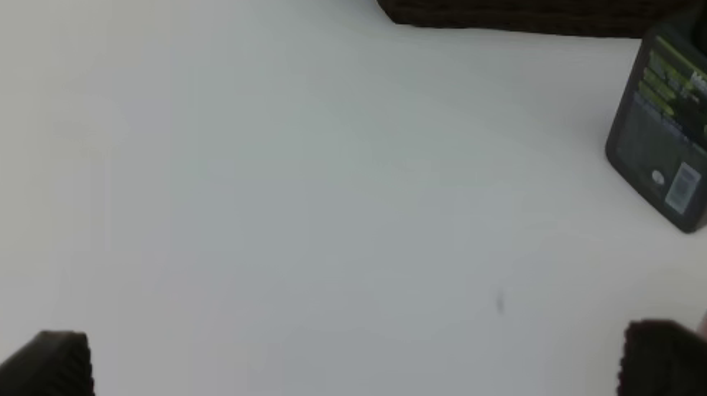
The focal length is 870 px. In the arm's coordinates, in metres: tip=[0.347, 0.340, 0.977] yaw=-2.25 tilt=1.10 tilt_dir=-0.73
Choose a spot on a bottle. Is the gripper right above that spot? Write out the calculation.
Bottle: at (699, 115)
Going straight down, the gripper lands: below the picture
Error right in the picture ≈ 0.176 m
Error up in the picture ≈ 0.200 m
Picture right, in the arm's axes = (cos(yaw), sin(yaw)) = (cos(-2.25), sin(-2.25)) = (-0.628, -0.778)
Picture up, in the arm's axes = (-sin(yaw), cos(yaw)) = (0.778, -0.628)
Move = error right * picture right + error up * picture up = 0.176 * (-0.628, -0.778) + 0.200 * (0.778, -0.628) = (0.045, -0.263) m
Goal = tip + move = (0.347, 0.340) + (0.045, -0.263) = (0.392, 0.077) m
Length of the move = sqrt(0.045^2 + (-0.263)^2) = 0.267 m
Lined up (within 0.02 m)? 0.267 >= 0.02, so no
